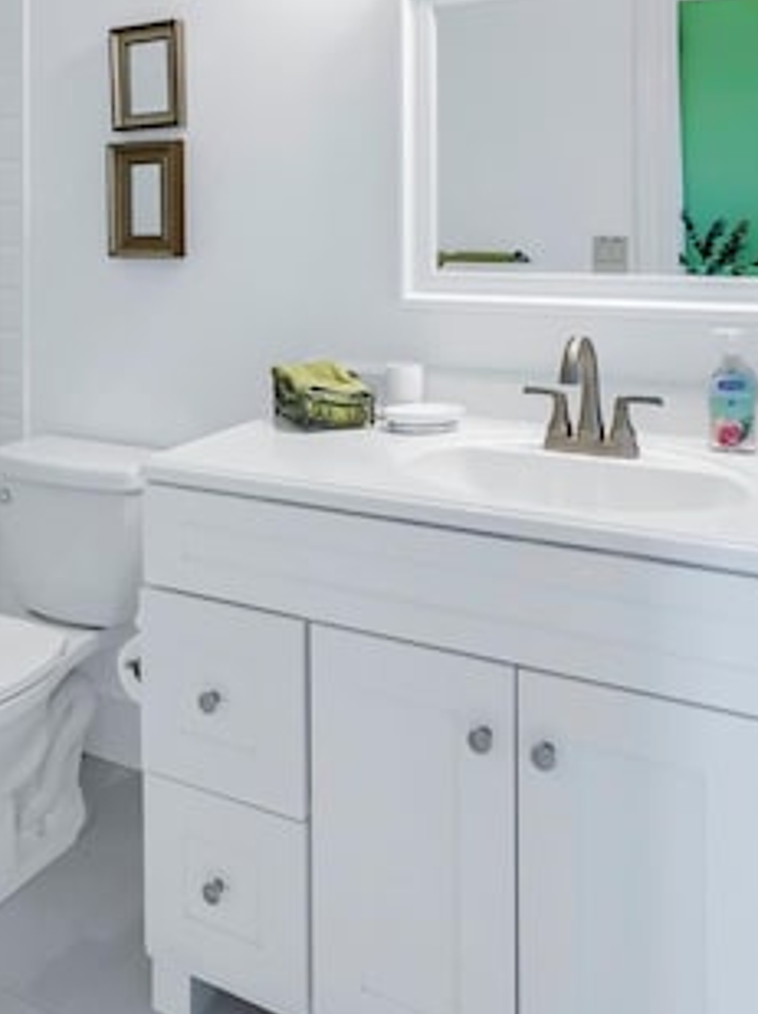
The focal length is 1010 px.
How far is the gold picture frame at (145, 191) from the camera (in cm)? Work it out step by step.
Edges: (145, 139), (145, 258)
Real size ≈ 25.7 cm
Apparent size = 258 − 139 = 119 px
Depth = focal length × real size ÷ apparent size = 1010 × 25.7 ÷ 119 = 218.1 cm
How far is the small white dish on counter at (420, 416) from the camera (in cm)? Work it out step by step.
Edges: (379, 419), (462, 419)
Real size ≈ 13.9 cm
Apparent size = 462 − 379 = 83 px
Depth = focal length × real size ÷ apparent size = 1010 × 13.9 ÷ 83 = 169.1 cm
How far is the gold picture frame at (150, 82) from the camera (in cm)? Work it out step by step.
Edges: (146, 22), (146, 131)
Real size ≈ 23.4 cm
Apparent size = 131 − 22 = 109 px
Depth = focal length × real size ÷ apparent size = 1010 × 23.4 ÷ 109 = 216.8 cm
